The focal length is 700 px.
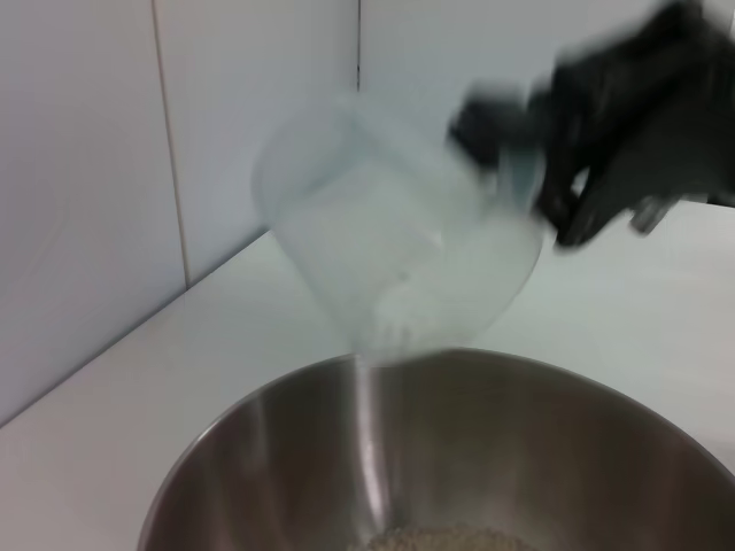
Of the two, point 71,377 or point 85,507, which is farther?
point 71,377

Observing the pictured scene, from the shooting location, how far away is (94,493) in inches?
15.13

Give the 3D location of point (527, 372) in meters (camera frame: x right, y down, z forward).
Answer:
(0.083, 0.047, 0.347)

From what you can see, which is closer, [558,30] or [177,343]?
[177,343]

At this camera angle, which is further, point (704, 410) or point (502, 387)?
point (704, 410)

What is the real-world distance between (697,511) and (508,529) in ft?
0.31

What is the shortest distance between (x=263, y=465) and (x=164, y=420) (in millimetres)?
142

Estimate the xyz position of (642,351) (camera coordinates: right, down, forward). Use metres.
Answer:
(0.202, 0.053, 0.504)

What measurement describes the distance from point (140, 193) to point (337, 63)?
36.0cm

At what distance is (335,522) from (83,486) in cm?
14.6

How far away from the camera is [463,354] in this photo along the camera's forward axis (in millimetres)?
354

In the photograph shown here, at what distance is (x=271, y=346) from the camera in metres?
0.51

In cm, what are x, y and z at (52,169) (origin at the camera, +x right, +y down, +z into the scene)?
(-18.6, -6.6, 42.8)

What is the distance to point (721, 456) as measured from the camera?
1.348 ft

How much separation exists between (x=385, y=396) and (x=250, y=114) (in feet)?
1.20

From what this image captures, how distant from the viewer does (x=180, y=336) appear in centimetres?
51.8

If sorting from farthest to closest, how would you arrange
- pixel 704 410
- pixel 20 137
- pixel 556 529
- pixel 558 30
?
pixel 558 30 > pixel 704 410 > pixel 20 137 > pixel 556 529

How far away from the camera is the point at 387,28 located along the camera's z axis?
2.712 ft

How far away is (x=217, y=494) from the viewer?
0.969ft

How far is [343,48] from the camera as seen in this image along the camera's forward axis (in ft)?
2.64

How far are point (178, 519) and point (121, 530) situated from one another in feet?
0.37

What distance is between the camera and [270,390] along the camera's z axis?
0.32 meters

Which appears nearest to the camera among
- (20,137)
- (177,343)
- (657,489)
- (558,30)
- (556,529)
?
(657,489)
